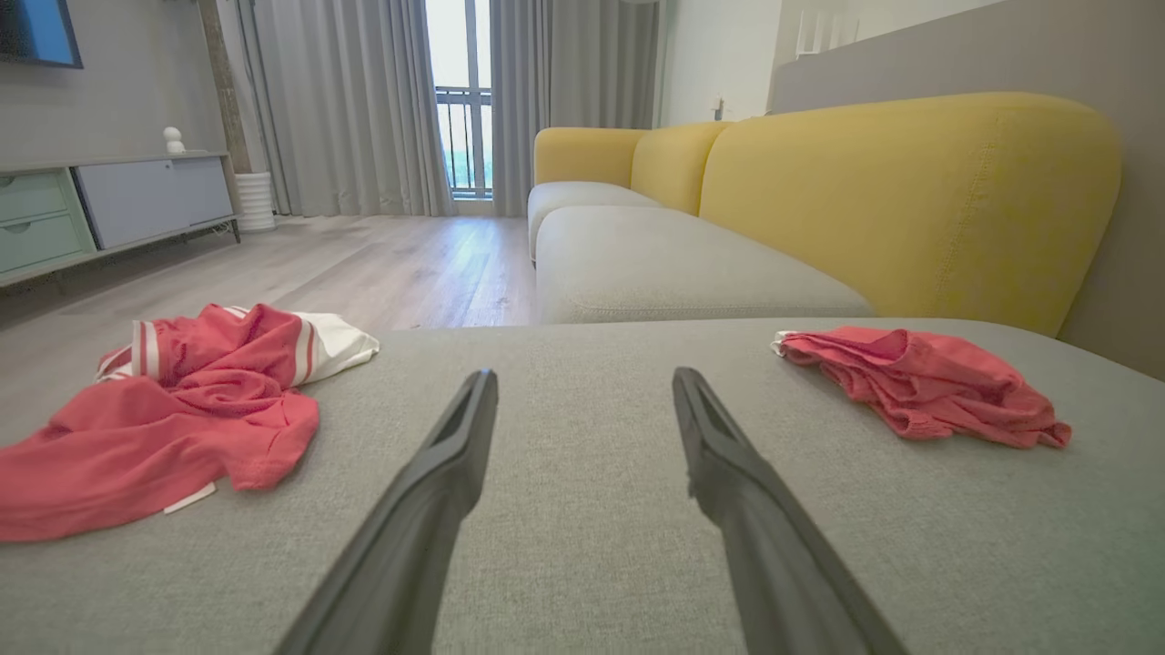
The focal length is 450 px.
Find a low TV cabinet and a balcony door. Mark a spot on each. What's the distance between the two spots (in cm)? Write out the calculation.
Low TV cabinet: at (110, 199), depth ~ 168.3 cm
Balcony door: at (464, 92), depth ~ 346.4 cm
Difference in the image plane ~ 172.0 cm
Depth difference = 346.4 - 168.3 = 178.1 cm
Straight-line distance = sqrt(difference in the image plane**2 + depth difference**2) = sqrt(172.0**2 + 178.1**2) = 247.6 cm
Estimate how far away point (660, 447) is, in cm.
28.5
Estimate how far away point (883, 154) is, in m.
0.80
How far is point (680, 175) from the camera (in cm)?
185.0
